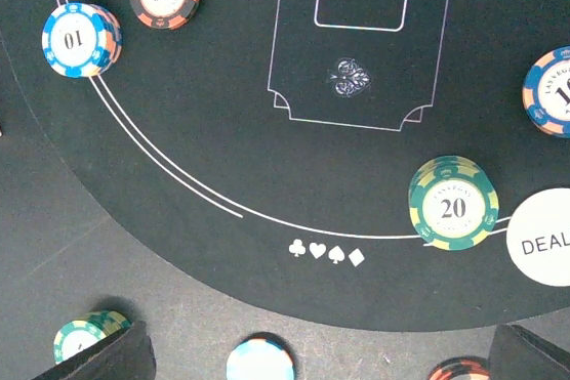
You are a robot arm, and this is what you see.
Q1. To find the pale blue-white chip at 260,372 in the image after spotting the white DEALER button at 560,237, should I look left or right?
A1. Left

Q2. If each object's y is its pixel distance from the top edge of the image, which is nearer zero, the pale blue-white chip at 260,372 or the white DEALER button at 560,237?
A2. The white DEALER button

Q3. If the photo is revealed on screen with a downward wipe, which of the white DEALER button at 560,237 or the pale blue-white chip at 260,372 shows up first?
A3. The white DEALER button

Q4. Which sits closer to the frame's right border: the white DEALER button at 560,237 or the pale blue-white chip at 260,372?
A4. The white DEALER button

